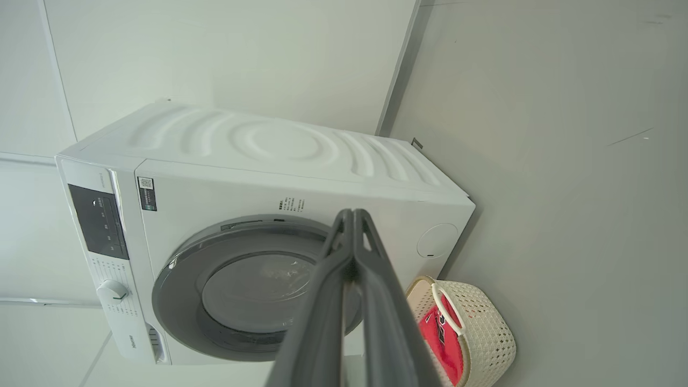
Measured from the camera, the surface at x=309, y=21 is 881 mm away.
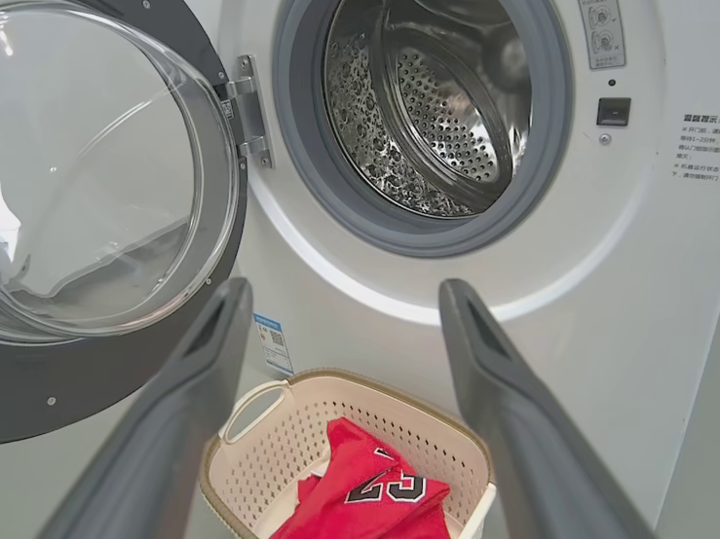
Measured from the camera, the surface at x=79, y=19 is 368 mm away.
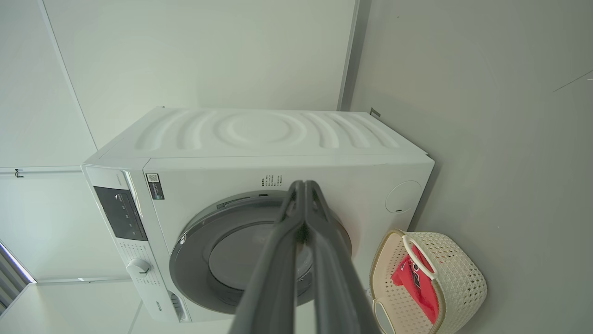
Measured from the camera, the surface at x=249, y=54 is 920 mm away.
